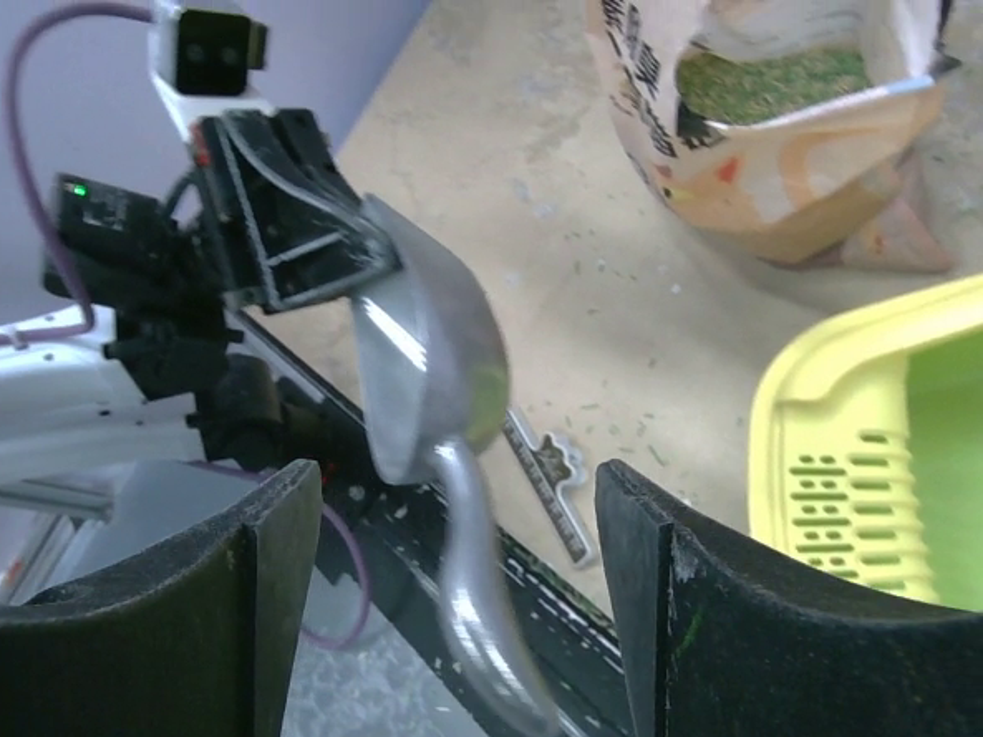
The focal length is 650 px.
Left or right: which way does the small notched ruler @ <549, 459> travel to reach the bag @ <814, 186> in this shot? Right.
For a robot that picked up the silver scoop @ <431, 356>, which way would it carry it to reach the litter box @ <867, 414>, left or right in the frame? Right.
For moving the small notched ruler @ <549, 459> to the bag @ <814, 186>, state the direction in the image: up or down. Up.
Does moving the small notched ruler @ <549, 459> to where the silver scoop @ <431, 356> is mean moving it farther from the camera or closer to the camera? Closer.
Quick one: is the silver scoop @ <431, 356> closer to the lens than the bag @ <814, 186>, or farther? Closer.
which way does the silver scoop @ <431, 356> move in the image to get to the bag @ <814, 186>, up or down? Up.
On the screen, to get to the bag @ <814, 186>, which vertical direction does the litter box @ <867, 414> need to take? Up.
